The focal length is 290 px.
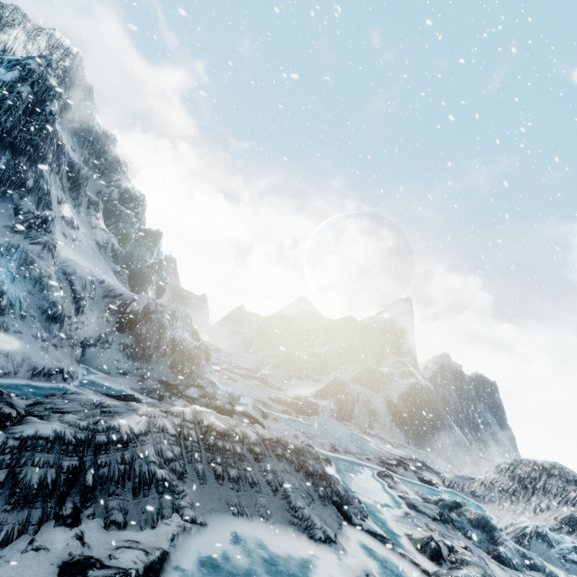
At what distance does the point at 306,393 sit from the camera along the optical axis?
47.7 metres

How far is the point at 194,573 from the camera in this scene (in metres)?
5.72

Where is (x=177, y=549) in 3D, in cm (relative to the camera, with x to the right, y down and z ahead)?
(-225, 527, 582)

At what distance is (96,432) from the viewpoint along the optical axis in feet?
21.9

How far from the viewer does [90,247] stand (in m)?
27.2

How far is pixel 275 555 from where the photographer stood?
7.12 metres

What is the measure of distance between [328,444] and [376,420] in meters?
27.2

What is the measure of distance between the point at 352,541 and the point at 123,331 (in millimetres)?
17676

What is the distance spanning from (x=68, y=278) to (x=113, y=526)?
57.8ft

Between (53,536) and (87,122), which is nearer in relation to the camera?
(53,536)

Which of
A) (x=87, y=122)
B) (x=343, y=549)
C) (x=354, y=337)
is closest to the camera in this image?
(x=343, y=549)

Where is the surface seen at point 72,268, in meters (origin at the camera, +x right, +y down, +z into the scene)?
(-14.72, -1.38, 19.67)

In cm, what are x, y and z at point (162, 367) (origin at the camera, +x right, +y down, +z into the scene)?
(-874, 548, 2005)

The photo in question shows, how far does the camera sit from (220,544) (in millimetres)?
6684

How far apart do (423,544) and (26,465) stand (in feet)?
39.7

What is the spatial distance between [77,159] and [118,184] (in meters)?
5.29

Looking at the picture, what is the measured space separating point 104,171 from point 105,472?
42.4m

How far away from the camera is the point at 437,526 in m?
13.1

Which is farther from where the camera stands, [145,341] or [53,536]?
[145,341]

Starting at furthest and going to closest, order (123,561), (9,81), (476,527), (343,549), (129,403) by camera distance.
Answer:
(9,81) > (476,527) > (129,403) > (343,549) > (123,561)

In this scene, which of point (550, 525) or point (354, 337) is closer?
point (550, 525)

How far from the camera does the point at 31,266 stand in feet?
47.8

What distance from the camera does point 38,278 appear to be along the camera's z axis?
14.8 meters
